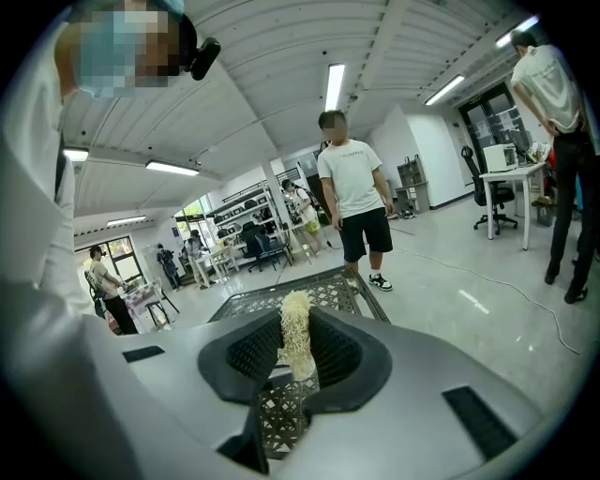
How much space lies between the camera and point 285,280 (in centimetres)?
222.4

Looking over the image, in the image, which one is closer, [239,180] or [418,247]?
[418,247]

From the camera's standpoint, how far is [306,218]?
256.5cm

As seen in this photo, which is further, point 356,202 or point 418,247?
point 418,247

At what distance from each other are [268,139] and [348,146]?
2.43 metres

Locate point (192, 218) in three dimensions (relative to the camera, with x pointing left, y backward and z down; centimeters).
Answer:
(441.0, -515.3, -79.8)

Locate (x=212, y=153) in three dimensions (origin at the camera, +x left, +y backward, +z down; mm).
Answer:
(1895, -2604, -1882)

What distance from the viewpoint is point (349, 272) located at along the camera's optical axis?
536 millimetres

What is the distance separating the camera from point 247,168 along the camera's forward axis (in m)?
3.73

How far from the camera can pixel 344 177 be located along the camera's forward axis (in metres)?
1.03

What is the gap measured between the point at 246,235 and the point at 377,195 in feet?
9.78

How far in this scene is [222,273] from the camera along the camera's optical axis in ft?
11.99

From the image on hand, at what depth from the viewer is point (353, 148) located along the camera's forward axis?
1.00m

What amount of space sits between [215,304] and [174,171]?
255.4 centimetres

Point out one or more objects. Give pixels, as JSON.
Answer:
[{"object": "sponge", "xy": [296, 333]}]

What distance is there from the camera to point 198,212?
5.37 meters

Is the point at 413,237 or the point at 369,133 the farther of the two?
the point at 369,133

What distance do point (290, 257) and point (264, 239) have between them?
2.095 ft
